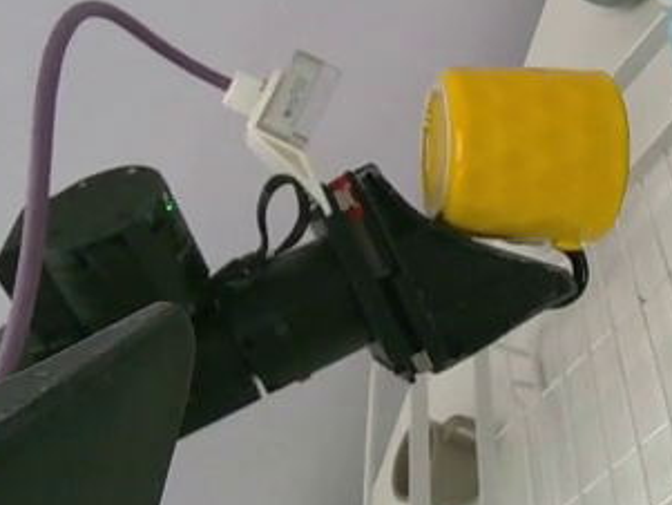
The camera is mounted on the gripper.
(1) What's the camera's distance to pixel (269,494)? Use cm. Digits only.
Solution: 90.5
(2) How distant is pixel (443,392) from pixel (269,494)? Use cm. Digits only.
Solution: 22.3
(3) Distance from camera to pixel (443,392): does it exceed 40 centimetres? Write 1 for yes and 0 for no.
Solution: 1
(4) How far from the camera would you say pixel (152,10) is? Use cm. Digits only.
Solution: 86.0
